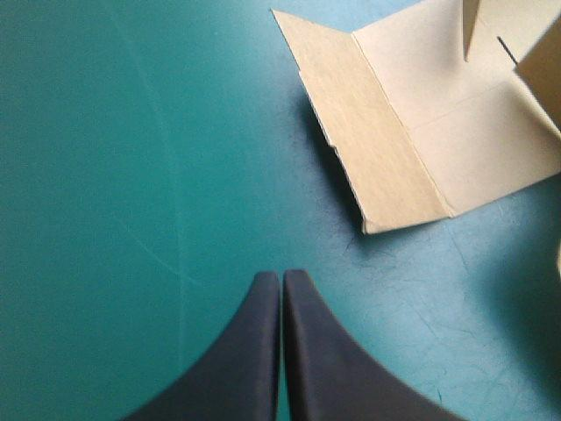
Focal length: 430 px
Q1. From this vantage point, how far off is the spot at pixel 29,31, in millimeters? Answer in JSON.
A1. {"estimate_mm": 446}

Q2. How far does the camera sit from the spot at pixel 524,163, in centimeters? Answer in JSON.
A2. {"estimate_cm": 33.3}

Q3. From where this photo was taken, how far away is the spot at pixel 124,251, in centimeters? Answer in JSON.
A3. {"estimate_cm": 36.6}

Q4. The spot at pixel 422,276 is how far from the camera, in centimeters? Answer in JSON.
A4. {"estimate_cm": 32.3}

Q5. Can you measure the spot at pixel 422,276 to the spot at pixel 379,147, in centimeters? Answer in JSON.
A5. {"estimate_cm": 10.1}

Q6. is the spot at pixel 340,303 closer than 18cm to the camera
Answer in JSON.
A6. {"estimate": false}

